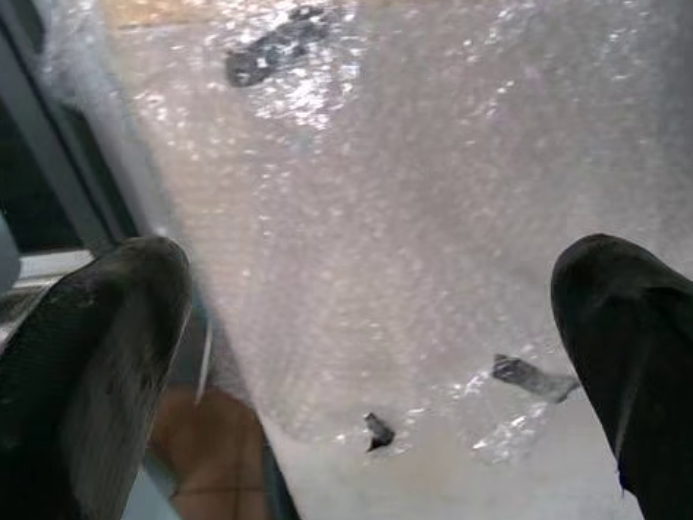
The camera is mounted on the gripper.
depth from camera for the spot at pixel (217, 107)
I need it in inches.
10.9 in
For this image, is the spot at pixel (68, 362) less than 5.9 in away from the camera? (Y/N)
Y
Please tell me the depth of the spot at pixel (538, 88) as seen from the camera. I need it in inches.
10.0 in
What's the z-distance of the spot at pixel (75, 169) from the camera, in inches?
33.3 in
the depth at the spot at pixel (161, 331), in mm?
90 mm
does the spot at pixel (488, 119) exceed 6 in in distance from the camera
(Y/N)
Y
